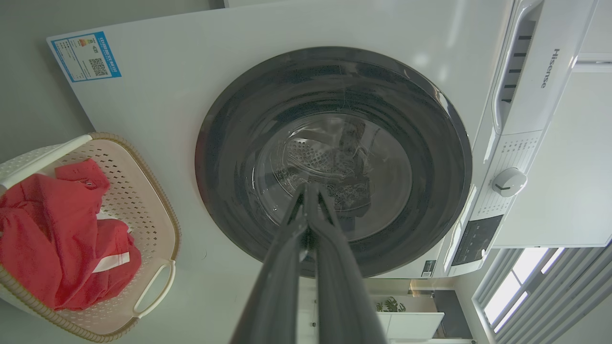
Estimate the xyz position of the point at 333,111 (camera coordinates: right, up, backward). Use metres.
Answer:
(0.041, 0.110, -0.360)

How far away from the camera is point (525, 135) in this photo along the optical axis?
39.0 cm

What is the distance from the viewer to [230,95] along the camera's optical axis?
34.0 cm

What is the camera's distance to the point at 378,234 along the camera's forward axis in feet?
1.57

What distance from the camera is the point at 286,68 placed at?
321 mm

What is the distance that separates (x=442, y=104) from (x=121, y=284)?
2.033 feet

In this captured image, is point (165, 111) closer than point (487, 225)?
Yes

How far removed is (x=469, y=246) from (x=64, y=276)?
2.582 feet

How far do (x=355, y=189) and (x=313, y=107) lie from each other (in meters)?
0.19

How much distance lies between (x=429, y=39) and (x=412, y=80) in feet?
0.17

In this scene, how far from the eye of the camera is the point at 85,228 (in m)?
0.35

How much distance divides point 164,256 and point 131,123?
263 mm

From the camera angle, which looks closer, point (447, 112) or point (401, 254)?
point (447, 112)

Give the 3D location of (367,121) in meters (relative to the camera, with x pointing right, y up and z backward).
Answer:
(0.094, 0.094, -0.355)

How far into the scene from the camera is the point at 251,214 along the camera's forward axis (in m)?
0.47

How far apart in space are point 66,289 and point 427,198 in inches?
22.54

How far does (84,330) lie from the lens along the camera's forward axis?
33.4cm

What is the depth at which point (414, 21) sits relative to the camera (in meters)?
0.29

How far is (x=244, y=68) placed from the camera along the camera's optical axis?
1.110 ft

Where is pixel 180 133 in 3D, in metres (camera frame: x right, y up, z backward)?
(-0.213, 0.084, -0.391)

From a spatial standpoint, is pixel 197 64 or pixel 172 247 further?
pixel 172 247
